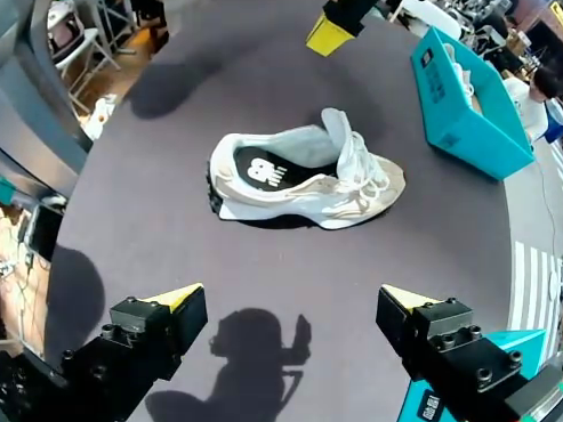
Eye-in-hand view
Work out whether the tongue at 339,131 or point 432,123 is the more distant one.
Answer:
point 432,123
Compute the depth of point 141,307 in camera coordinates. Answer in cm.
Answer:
7.2 cm
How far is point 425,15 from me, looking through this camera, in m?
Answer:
0.915 m
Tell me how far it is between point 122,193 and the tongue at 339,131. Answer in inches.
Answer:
12.9 in
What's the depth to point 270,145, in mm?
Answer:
294 mm
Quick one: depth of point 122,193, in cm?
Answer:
32.0 cm
